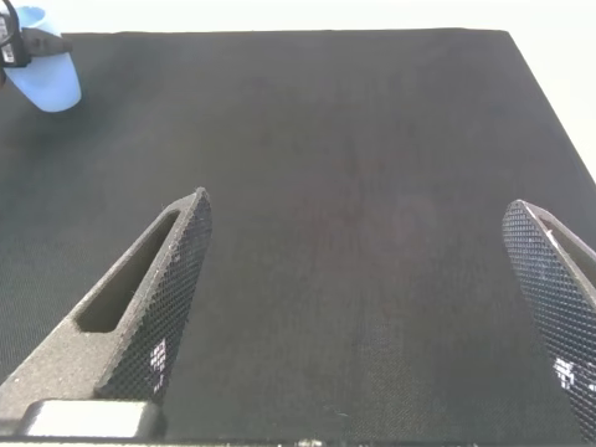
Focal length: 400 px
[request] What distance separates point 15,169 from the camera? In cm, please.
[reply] Estimated at 46.3 cm.
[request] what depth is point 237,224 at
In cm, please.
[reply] The depth is 38.6 cm.
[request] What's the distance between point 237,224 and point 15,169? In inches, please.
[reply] Around 10.6 in.
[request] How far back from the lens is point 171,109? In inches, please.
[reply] 20.3 in, roughly.
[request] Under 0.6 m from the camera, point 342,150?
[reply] yes
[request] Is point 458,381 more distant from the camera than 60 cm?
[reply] no
